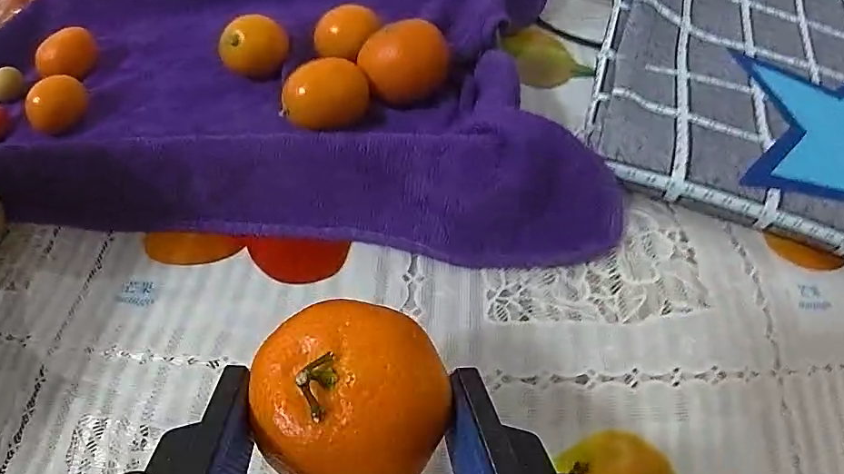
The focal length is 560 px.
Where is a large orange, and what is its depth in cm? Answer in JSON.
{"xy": [347, 385], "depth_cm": 9.8}
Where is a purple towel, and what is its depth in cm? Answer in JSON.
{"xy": [181, 143], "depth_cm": 18.9}
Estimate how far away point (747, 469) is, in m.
0.120
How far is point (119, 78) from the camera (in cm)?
30.0
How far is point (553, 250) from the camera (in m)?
0.177
